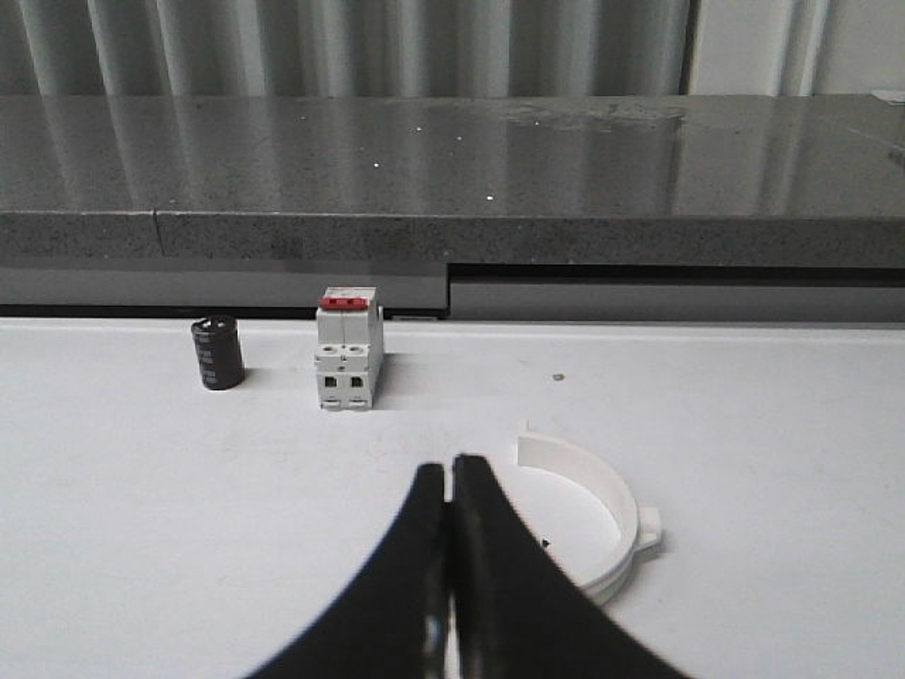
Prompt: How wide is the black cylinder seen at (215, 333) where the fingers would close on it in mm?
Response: ~28 mm

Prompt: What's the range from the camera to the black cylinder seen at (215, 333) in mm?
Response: ~477 mm

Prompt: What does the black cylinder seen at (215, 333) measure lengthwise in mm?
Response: ~51 mm

